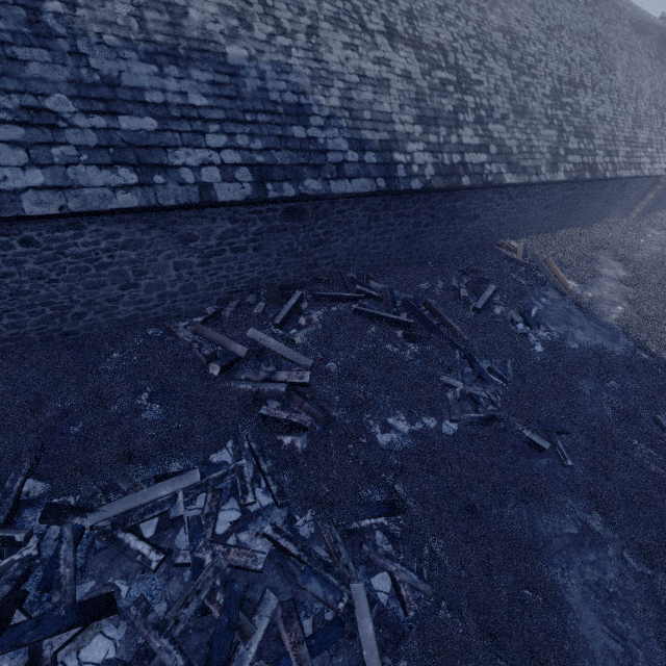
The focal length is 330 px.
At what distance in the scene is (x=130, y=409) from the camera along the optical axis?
5504 millimetres

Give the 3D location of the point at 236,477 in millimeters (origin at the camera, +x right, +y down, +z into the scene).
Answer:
(-1497, 2242, 5180)

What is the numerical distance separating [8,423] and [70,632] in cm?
303

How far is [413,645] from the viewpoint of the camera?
414 cm

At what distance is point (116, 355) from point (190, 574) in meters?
4.20

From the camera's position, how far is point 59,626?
144 inches

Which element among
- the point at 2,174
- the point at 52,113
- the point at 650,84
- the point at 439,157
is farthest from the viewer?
the point at 650,84

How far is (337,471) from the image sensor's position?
541cm

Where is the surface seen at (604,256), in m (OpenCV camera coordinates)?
(12.60, -3.55, 15.48)

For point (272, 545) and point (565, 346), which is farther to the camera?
point (565, 346)

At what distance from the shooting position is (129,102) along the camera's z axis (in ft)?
17.4

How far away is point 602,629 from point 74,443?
26.4 feet

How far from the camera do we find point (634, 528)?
5.69m

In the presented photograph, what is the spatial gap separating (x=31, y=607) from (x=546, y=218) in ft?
60.0

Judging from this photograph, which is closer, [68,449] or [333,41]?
[68,449]

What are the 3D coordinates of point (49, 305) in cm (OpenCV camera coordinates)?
(-486, -47, 570)

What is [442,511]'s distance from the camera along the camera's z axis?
17.5 feet

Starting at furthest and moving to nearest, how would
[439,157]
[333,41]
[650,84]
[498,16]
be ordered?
1. [650,84]
2. [498,16]
3. [439,157]
4. [333,41]

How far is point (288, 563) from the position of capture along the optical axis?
4.59 meters

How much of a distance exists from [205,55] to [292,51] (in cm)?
192

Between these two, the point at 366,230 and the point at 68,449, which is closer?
the point at 68,449

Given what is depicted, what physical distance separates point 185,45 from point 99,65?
152 cm

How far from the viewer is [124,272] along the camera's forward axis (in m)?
6.02
